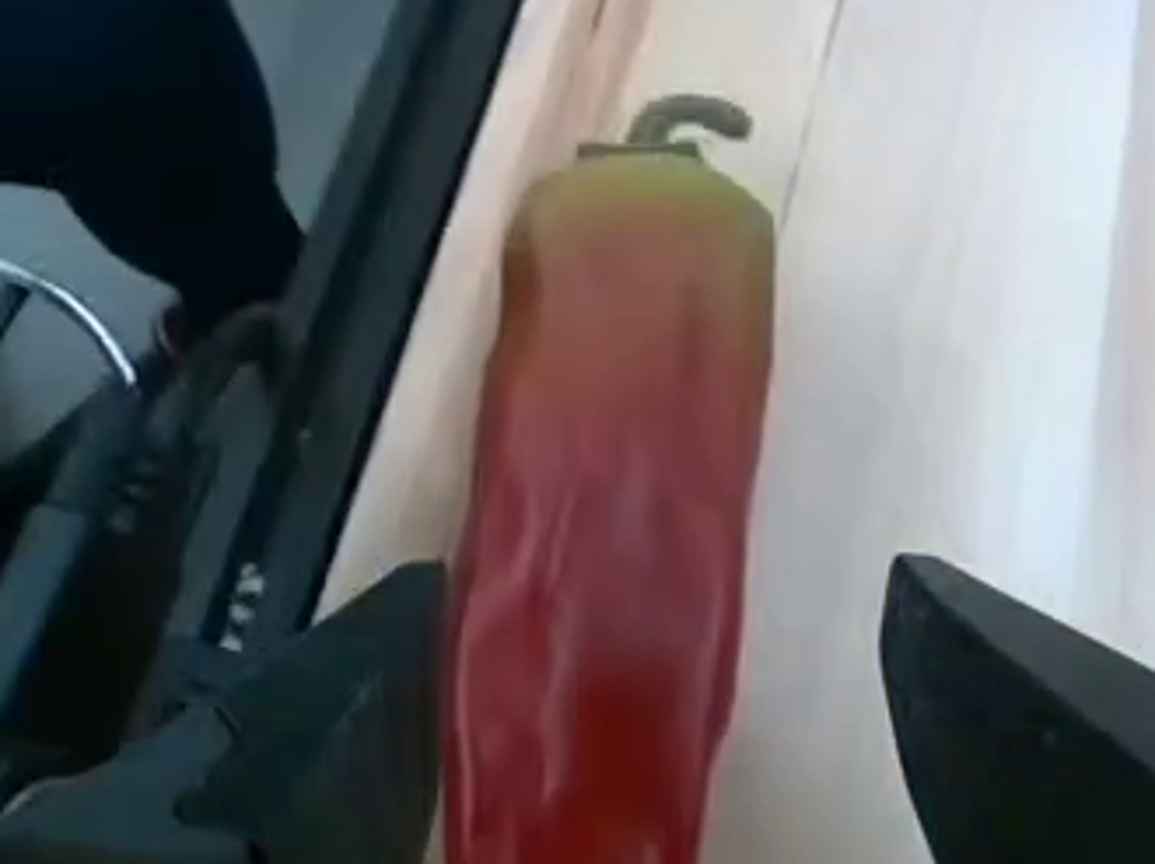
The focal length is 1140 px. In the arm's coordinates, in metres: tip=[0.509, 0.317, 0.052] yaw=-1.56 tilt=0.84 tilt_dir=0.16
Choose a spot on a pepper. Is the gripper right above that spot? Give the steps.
Pepper: pixel (603, 603)
Where the gripper would land: (678, 647)
Gap right in the image ≈ -0.008 m
Gap up in the image ≈ 0.005 m
Image right, in the arm's axes = (cos(yaw), sin(yaw)) = (cos(-1.56), sin(-1.56)) = (0.011, -1.000)
Image up, in the arm's axes = (-sin(yaw), cos(yaw)) = (1.000, 0.011)
Move = gap right × image right + gap up × image up = -0.008 × (0.011, -1.000) + 0.005 × (1.000, 0.011) = (0.005, 0.008) m
New position = tip + move = (0.509, 0.317) + (0.005, 0.008) = (0.514, 0.325) m
Distance to move = √(0.005² + 0.008²) = 0.009 m
Lined up (within 0.02 m)? 0.009 < 0.02, so yes
